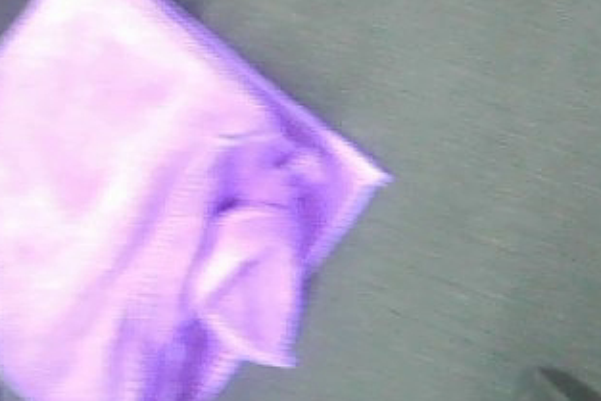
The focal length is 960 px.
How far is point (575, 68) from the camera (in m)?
0.353
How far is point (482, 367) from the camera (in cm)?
34.5
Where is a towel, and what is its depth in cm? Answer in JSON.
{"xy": [133, 212], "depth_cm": 36.3}
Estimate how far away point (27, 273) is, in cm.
36.9
